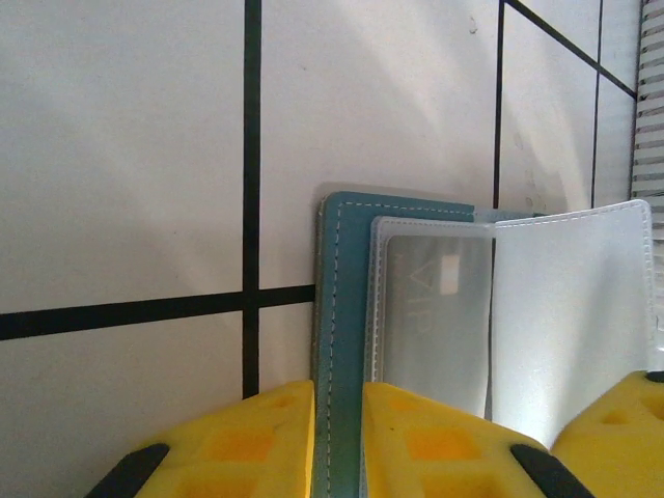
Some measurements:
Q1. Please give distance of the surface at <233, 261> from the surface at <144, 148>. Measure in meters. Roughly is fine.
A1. Somewhere around 0.03 m.

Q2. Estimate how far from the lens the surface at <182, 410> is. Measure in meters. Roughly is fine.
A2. It's about 0.08 m away.

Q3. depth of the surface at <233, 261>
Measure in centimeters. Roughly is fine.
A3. Depth: 8 cm.

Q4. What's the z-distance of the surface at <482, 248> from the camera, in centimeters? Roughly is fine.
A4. That's 13 cm.

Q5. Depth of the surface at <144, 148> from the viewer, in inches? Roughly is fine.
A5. Close to 3 in.

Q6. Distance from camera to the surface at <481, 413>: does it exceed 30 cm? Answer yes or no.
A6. No

